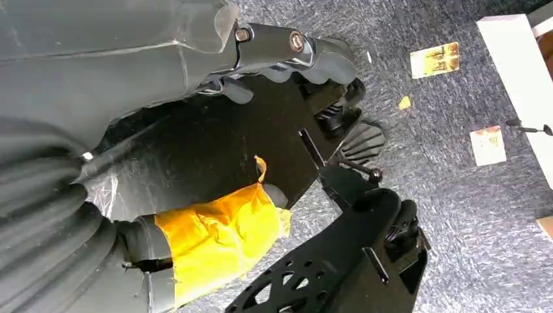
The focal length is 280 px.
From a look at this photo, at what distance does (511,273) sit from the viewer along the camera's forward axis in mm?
440

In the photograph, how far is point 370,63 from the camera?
411mm

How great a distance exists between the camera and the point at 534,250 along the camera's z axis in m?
0.418

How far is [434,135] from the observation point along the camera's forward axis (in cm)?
42.4

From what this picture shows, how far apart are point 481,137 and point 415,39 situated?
17.1 cm

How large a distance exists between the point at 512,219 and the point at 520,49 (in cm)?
25.9

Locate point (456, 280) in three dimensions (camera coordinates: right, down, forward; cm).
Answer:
(30.3, 20.8, 48.5)

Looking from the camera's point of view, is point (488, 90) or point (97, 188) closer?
point (97, 188)

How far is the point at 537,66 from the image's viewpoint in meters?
0.282

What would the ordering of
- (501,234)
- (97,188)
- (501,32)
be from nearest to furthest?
(97,188), (501,32), (501,234)

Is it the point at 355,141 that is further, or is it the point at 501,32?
the point at 355,141

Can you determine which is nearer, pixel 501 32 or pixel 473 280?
pixel 501 32

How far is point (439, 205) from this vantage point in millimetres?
460

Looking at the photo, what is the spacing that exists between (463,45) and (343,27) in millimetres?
161

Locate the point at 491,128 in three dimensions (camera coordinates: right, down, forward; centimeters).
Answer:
(29.5, -4.7, 39.4)

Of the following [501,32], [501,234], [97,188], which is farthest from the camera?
[501,234]

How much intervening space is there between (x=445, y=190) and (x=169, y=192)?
44.5cm

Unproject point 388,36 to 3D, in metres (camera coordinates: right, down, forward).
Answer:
(0.147, -0.173, 0.388)

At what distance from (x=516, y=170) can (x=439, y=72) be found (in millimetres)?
182

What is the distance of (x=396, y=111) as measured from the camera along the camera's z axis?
42.9 cm

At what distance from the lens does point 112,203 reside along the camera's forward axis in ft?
0.413

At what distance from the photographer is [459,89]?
39.0 cm

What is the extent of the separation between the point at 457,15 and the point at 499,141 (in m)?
0.184
